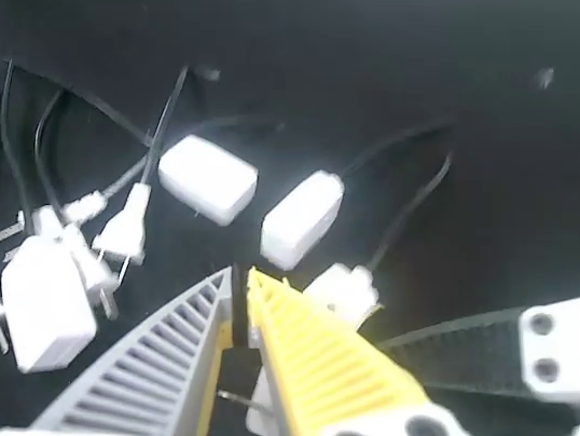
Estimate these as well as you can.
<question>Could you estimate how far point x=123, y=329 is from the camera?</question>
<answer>22.7 cm</answer>
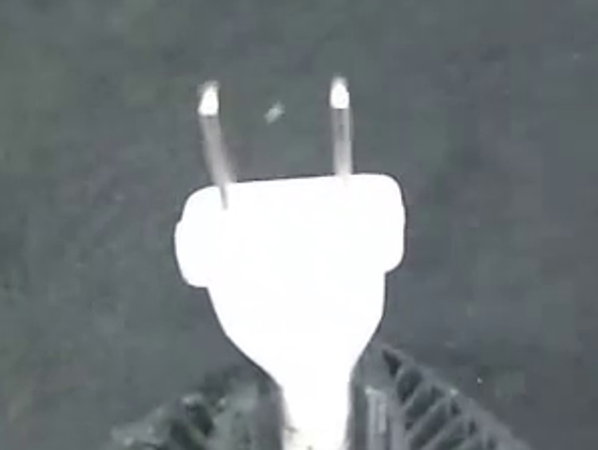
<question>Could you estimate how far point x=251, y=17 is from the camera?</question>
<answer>13.2 cm</answer>
